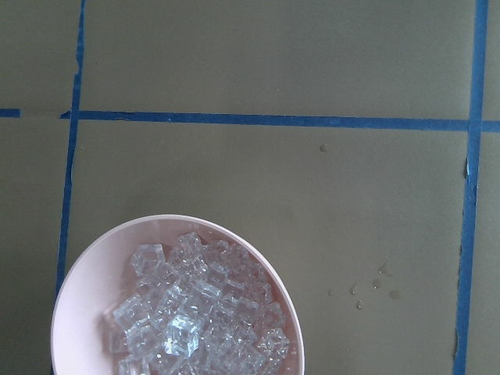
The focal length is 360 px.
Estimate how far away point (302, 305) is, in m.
0.35
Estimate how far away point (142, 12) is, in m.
0.39
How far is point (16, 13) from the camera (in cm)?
42.3
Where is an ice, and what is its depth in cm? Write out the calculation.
Position in the image: (148, 255)
Endpoints: (132, 264), (162, 247)
Size in pixels = √((162 − 132)² + (264 − 247)²) = 34 px
Physical size ≈ 3.2 cm
Distance = focal length × physical size ÷ size in pixels = 360 × 3.2 ÷ 34 = 33.9 cm
